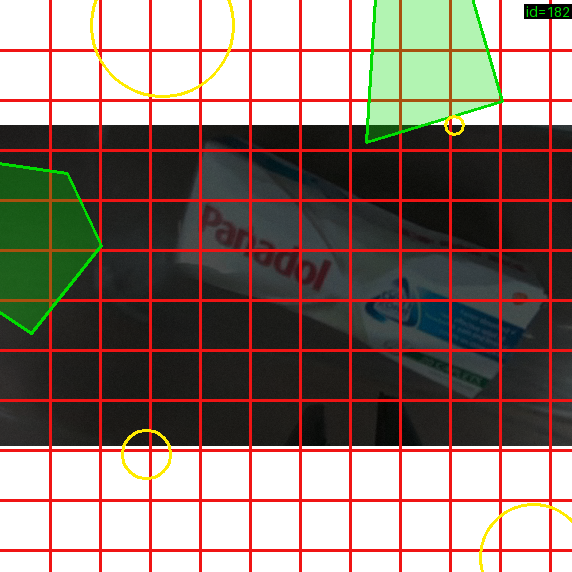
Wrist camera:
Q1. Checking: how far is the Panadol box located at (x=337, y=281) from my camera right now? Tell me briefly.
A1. About 6.5 inches from the camera.

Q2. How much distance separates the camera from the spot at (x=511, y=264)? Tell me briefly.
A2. Looks like 6.5 inches.

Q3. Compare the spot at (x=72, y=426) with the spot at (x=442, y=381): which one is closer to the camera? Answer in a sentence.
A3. The spot at (x=442, y=381) sits closer.

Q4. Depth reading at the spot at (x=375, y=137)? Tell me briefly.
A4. About 7.2 inches.

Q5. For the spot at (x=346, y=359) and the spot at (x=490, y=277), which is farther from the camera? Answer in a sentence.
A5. That's the spot at (x=346, y=359).

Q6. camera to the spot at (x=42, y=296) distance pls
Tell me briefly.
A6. Roughly 10.0 inches.

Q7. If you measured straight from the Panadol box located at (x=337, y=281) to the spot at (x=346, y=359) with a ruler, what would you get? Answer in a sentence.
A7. I'd say 2.6 inches.

